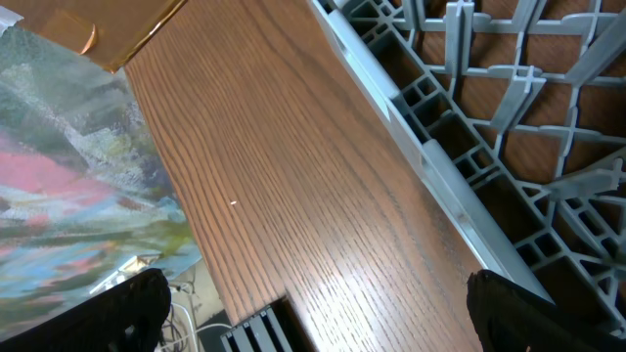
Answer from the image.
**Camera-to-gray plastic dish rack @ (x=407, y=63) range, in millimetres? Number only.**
258

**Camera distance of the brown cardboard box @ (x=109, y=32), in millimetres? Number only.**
375

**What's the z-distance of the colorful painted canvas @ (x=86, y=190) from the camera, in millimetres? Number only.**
600

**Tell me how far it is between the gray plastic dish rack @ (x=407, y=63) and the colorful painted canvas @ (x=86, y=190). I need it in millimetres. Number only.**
626

